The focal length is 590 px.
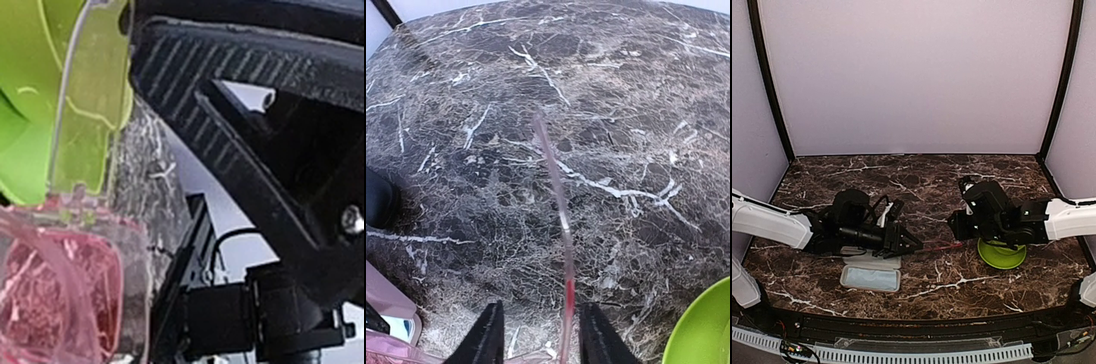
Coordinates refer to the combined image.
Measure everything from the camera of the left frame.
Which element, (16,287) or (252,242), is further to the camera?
(252,242)

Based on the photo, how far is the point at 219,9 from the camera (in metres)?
0.16

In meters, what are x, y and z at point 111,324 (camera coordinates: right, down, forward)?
(-0.016, 0.034, 0.137)

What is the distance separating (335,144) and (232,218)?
58.1 cm

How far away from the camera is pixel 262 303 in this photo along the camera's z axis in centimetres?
47.3

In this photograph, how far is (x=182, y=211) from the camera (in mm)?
617

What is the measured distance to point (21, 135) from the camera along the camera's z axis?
31.8 centimetres

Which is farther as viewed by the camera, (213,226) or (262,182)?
(213,226)

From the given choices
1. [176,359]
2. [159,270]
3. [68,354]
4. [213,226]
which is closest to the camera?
[68,354]

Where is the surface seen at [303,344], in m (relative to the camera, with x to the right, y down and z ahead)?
(0.098, 0.122, 0.449)

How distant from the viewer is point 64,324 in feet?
0.43

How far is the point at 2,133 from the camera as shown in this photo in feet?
0.99

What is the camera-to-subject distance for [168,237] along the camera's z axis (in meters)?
0.56

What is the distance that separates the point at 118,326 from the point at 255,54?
0.07m

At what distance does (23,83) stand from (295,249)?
0.631ft

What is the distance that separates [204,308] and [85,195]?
0.36 metres

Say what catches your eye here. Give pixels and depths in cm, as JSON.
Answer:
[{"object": "pink sunglasses", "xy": [54, 308], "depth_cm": 13.3}]

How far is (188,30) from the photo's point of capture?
0.405ft
